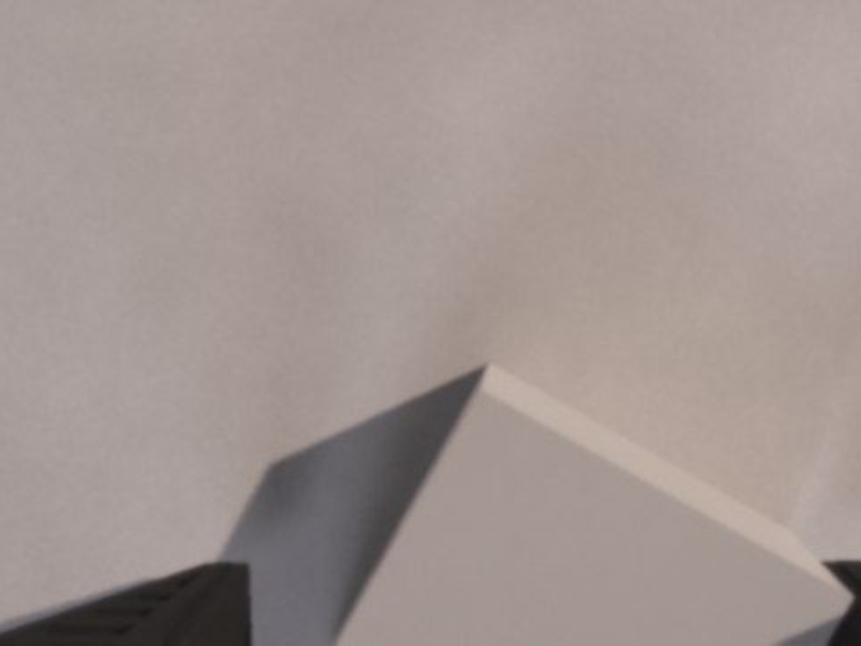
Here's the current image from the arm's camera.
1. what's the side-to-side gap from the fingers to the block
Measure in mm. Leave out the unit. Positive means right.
+5
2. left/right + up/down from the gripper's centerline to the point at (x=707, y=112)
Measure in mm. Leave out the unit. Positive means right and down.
+24, -67
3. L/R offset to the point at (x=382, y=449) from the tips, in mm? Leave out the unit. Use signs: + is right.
-22
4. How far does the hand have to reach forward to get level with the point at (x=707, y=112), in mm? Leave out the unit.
14
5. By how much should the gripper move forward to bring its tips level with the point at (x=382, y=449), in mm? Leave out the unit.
12
